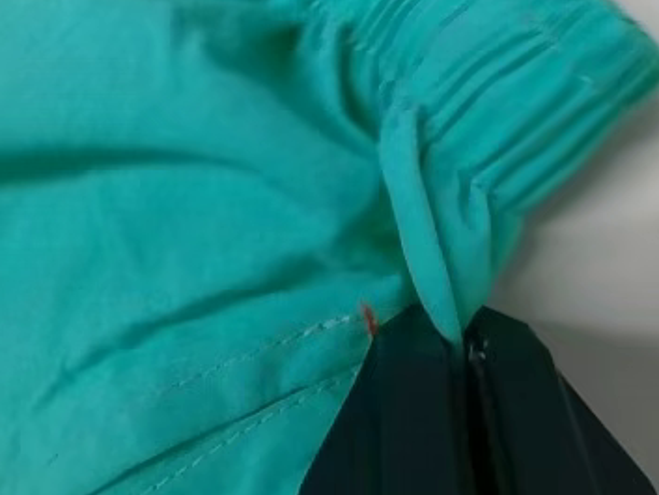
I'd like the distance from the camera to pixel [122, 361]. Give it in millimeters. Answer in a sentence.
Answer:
From the viewpoint of this photo, pixel [122, 361] is 105mm away.
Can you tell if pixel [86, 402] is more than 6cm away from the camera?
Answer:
yep
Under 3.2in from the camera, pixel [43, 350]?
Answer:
nope
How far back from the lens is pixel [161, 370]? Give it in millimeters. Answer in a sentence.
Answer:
Pixel [161, 370] sits 101mm from the camera.
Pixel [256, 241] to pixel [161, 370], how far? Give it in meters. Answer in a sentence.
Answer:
In the real scene, pixel [256, 241] and pixel [161, 370] are separated by 0.022m, point to point.
